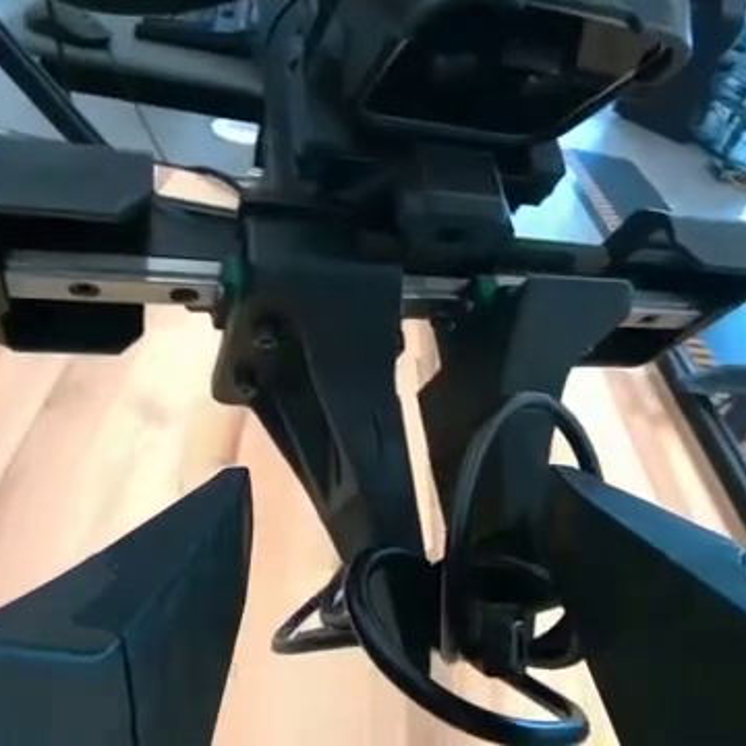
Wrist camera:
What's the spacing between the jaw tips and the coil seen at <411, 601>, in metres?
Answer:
0.026
